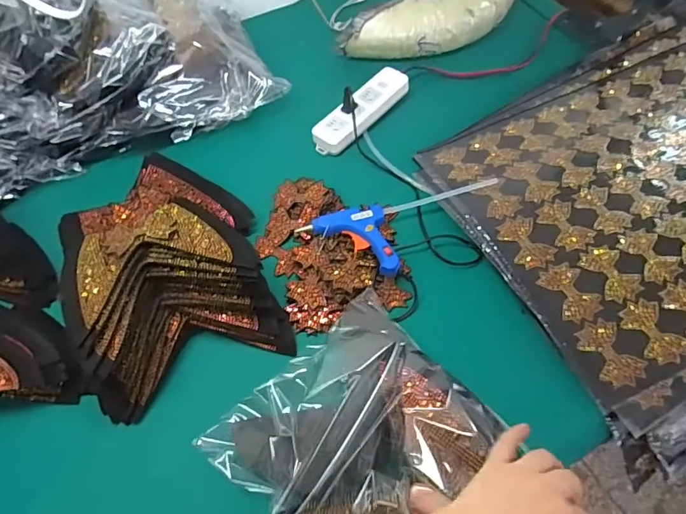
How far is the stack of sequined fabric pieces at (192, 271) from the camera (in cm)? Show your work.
Edge pixels: (65, 214), (137, 422)
Physical size ≈ 28.1 cm
Size in pixels = √((137 - 65)² + (422 - 214)²) = 220 px
Focal length ≈ 450 px
Depth = focal length × physical size / size in pixels = 450 × 28.1 / 220 = 57.5 cm
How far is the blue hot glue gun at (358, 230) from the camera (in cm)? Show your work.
Edge pixels: (301, 227), (396, 273)
Physical size ≈ 14.6 cm
Size in pixels = √((396 - 301)² + (273 - 227)²) = 106 px
Depth = focal length × physical size / size in pixels = 450 × 14.6 / 106 = 62.0 cm
